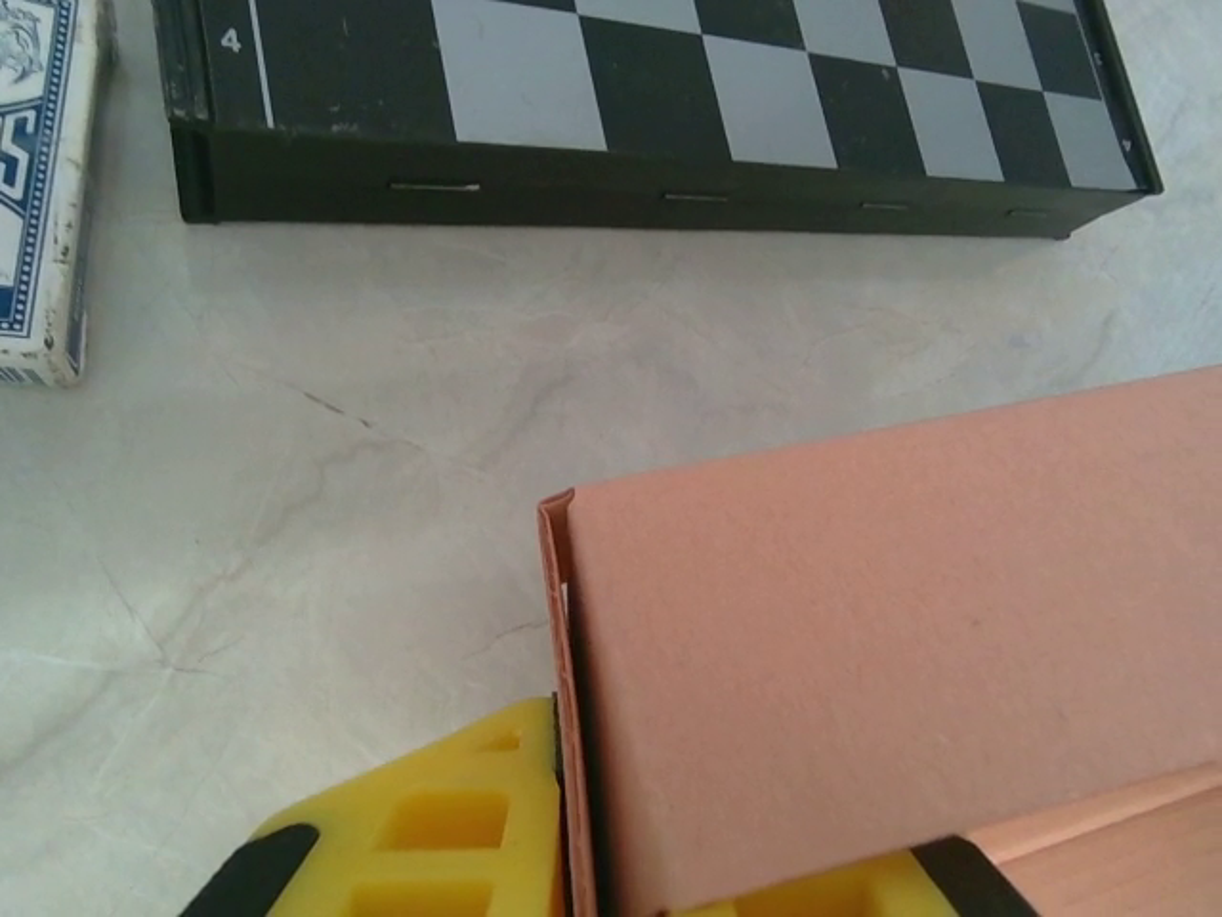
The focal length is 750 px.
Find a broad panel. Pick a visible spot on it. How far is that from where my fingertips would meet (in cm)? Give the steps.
Where the fingertips would meet: pixel (606, 744), depth ≈ 9.3 cm
Broad panel: pixel (900, 648), depth ≈ 6.0 cm
Ahead = object depth − fingertip depth = 6.0 − 9.3 = -3.3 cm
Right of the fingertips ≈ 2.3 cm
Down from the fingertips ≈ -2.0 cm
Straight-line distance = √(ahead² + right² + down²) = √((-3.3)² + 2.3² + (-2.0)²) = 4.5 cm
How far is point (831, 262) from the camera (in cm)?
27.4
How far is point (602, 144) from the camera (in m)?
0.191
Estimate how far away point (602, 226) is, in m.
0.232
